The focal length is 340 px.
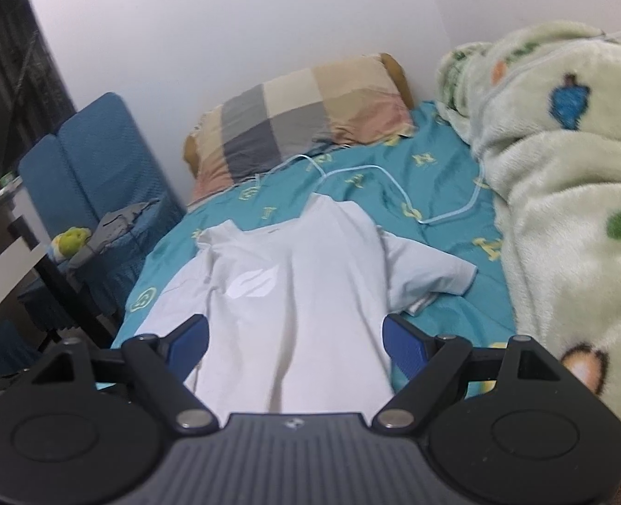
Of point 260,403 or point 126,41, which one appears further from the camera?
point 126,41

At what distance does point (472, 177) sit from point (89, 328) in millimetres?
1066

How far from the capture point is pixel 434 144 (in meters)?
0.719

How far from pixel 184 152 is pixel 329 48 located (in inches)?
26.65

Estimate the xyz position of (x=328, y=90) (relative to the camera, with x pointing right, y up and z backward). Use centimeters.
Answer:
(5.8, 49.8, -98.3)

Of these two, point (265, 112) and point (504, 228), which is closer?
point (504, 228)

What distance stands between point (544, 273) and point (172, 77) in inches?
54.15

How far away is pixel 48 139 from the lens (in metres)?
1.137

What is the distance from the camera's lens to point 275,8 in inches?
40.77

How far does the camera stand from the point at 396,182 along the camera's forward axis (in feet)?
2.116

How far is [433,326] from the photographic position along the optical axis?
349 millimetres

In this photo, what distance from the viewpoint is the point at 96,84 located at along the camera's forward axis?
1.132 metres

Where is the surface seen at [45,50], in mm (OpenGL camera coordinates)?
(-1249, 944, -1043)

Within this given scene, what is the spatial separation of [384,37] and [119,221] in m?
1.190

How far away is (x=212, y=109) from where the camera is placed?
1225mm

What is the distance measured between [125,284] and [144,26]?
101.8cm

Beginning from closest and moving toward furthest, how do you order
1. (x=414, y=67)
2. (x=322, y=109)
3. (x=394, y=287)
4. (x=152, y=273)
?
(x=394, y=287) < (x=152, y=273) < (x=322, y=109) < (x=414, y=67)

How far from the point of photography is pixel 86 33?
1.004m

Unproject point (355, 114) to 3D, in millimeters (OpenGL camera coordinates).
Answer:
(134, 398, -935)

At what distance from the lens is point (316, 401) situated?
11.16 inches

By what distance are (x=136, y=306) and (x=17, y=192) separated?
147.7 centimetres

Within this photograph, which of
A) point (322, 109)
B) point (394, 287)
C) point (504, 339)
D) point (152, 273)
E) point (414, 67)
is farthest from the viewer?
point (414, 67)

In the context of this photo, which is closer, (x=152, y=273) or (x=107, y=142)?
(x=152, y=273)
